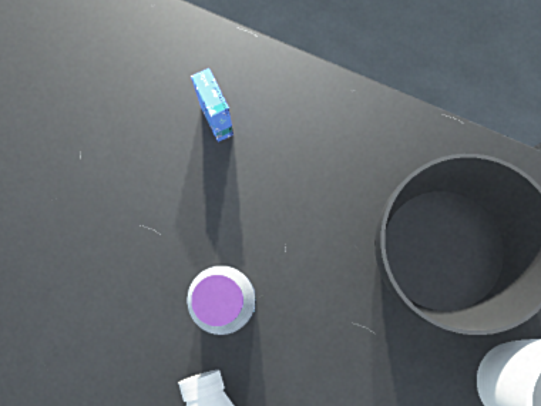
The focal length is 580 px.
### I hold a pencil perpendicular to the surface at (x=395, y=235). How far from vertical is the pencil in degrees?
0

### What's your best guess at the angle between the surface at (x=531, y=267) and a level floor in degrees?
80

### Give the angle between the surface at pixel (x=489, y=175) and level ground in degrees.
83

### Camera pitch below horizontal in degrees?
81

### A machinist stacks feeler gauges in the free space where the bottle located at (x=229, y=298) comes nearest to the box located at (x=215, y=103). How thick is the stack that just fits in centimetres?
10.2

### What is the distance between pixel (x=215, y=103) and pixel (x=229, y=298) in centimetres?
13.9

